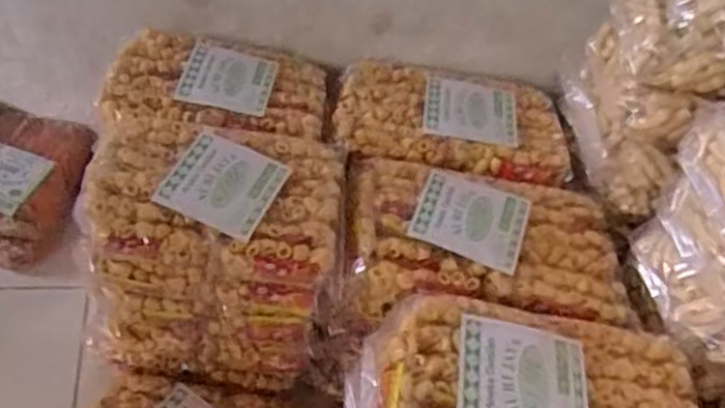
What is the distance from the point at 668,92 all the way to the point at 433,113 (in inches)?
9.03

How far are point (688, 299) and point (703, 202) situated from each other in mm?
90

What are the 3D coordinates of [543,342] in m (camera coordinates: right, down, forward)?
(0.145, 0.112, 0.622)

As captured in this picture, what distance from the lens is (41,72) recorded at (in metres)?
0.923

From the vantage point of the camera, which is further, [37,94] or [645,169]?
[37,94]

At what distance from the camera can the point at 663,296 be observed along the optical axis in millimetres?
697

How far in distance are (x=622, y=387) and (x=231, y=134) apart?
1.377 feet

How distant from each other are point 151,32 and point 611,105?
515 millimetres

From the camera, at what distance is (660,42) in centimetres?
69.2

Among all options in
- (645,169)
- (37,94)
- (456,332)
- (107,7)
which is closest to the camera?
(456,332)

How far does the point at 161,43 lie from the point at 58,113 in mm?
248

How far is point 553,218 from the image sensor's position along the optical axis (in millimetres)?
748

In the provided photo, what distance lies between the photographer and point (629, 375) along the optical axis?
0.644m

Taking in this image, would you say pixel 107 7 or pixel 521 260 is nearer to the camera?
pixel 521 260

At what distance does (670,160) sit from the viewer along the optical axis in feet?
2.437

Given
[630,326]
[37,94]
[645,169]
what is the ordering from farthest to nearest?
[37,94]
[645,169]
[630,326]

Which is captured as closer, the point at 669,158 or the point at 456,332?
the point at 456,332

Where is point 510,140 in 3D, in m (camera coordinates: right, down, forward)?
(0.157, -0.069, 0.804)

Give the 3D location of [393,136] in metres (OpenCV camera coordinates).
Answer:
(0.033, -0.074, 0.801)

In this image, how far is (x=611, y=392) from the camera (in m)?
0.631

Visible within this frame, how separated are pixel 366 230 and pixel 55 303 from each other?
48.1 cm

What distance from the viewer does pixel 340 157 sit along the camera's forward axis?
743 millimetres

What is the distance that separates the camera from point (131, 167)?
0.691m
